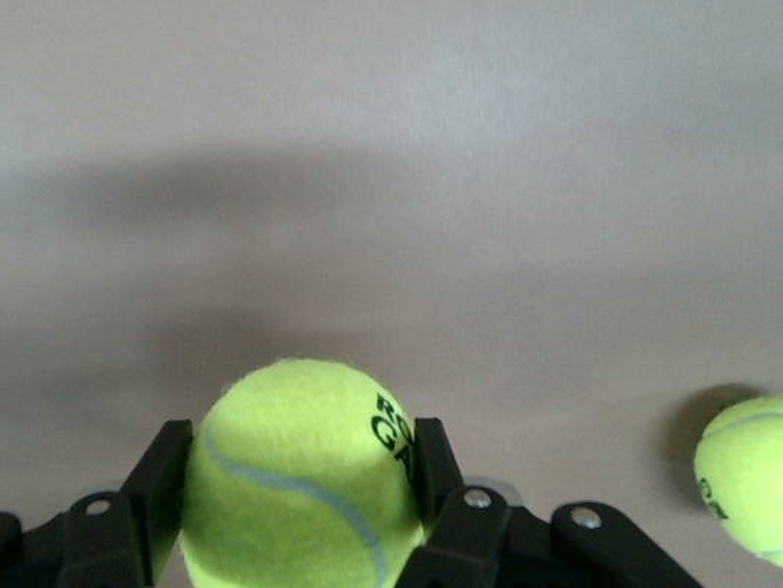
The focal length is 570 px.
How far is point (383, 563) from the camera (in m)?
0.12
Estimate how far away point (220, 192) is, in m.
0.25
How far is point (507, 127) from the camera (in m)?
0.25
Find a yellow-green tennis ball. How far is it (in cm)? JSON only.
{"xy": [302, 470], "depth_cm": 12.2}
